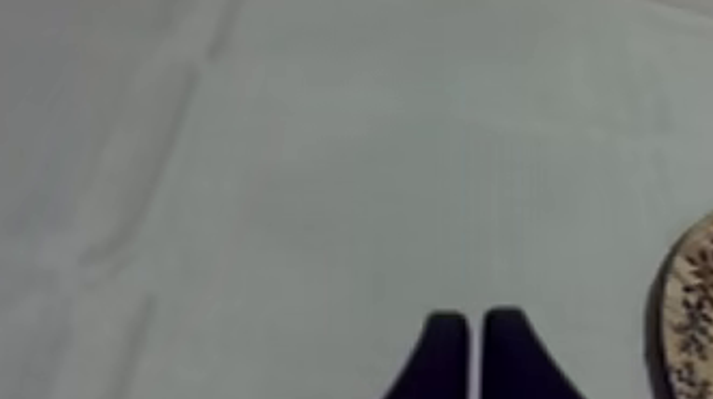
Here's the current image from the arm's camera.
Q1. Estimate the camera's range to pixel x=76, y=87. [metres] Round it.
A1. 0.44

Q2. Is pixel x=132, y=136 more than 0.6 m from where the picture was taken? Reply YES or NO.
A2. NO.

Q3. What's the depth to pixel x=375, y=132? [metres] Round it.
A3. 0.46

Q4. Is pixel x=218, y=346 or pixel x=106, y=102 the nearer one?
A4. pixel x=218, y=346

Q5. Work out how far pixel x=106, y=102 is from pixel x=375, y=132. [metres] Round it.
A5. 0.15

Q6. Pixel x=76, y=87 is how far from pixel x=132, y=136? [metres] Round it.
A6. 0.05

